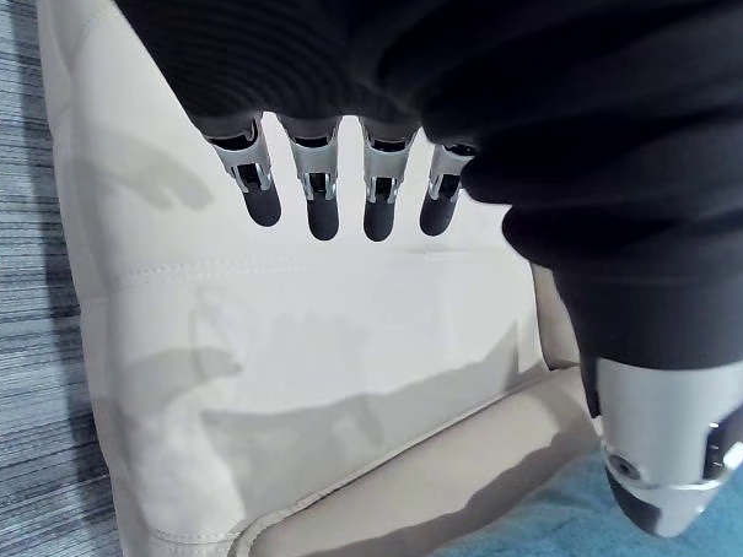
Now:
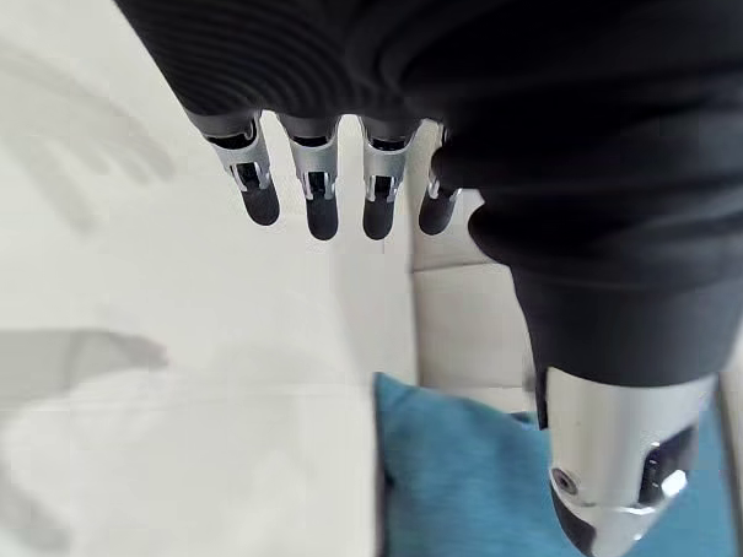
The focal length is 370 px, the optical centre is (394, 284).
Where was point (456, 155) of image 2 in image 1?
on the gripper
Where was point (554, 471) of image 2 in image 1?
on the gripper
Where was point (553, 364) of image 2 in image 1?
on the gripper
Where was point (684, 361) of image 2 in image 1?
on the gripper
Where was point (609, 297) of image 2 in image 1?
on the gripper
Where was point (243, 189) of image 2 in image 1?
on the gripper
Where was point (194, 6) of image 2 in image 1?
on the gripper
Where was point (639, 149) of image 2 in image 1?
on the gripper
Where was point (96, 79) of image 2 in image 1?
out of view
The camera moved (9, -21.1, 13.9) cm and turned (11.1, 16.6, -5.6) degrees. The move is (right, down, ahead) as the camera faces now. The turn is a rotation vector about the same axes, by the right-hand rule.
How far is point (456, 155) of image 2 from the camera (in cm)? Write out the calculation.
In image 1: it moves with the camera, so can't triangulate
Depth ≈ 6.6 cm
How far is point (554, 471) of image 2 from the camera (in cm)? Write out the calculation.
In image 1: it moves with the camera, so can't triangulate
Depth ≈ 10.1 cm
